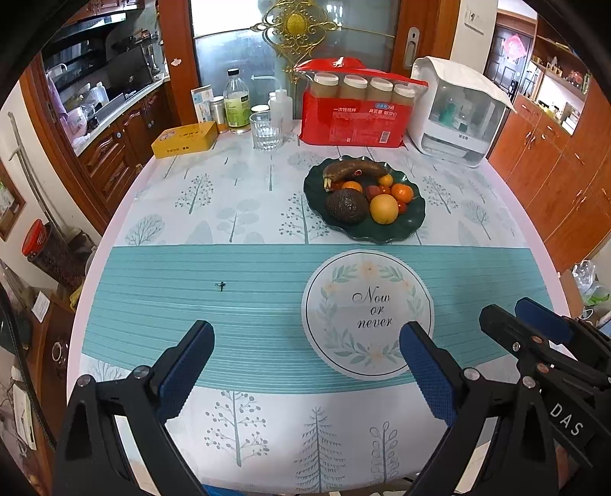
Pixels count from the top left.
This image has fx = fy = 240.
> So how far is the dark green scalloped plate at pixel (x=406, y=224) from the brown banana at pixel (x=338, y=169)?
Roughly 15.9cm
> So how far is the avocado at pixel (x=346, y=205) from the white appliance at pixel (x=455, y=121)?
Roughly 46.9cm
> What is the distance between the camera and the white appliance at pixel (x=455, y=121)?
Roughly 46.8cm
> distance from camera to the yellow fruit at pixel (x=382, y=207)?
Roughly 37.6cm
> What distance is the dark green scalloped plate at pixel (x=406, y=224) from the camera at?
Roughly 40.0cm
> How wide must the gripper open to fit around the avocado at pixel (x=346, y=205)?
Roughly 7.3cm
